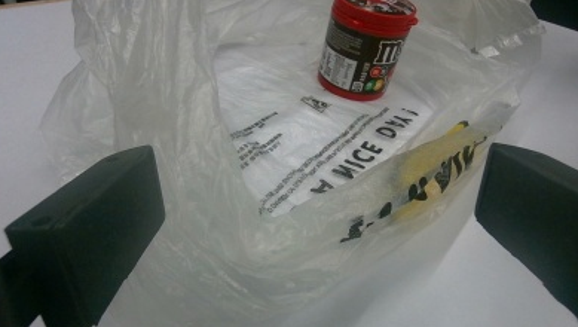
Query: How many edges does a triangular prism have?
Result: Nine edges
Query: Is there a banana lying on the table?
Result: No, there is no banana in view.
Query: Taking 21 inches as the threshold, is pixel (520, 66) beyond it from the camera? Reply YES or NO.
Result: NO
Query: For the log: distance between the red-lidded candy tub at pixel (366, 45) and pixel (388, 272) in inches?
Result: About 6.5 inches
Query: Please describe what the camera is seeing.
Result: A crumpled, see-through plastic bag with black printed text and a patch of yellow is spread over a white surface. A small red and brown container sits on the bag near the top of the view. Two dark gripper fingers reach in from the left and right sides.
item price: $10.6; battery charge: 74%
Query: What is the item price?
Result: The item price is $10.6.
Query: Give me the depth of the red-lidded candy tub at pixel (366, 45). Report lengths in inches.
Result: About 9.6 inches
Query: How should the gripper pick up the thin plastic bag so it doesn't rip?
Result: Pinch it gently and lift slowly.
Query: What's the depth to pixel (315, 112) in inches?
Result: About 10.1 inches
